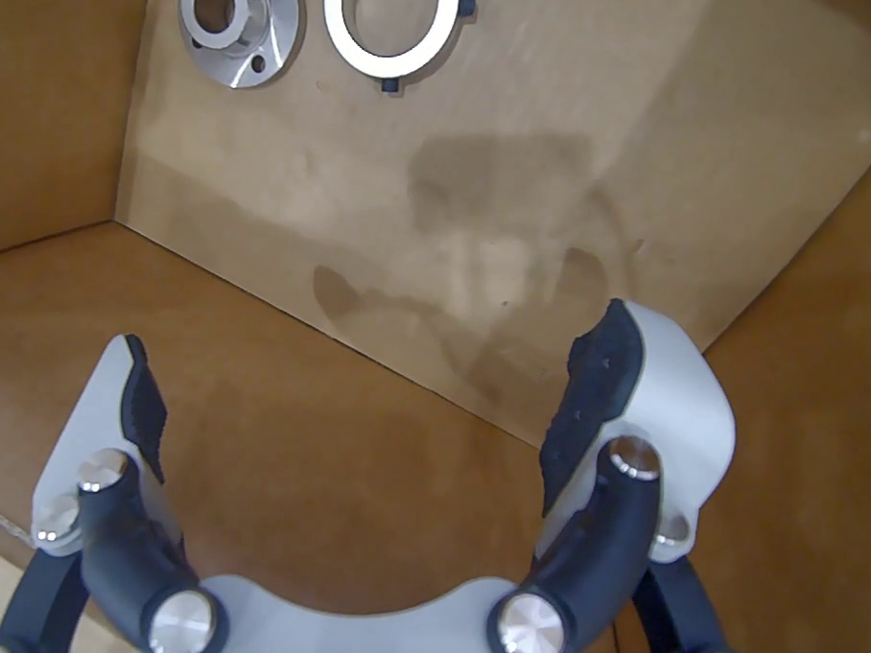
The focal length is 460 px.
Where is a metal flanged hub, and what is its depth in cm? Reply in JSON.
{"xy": [240, 12], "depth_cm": 16.9}
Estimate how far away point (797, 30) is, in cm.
13.8
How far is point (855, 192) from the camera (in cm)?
14.9
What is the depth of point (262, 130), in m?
0.207
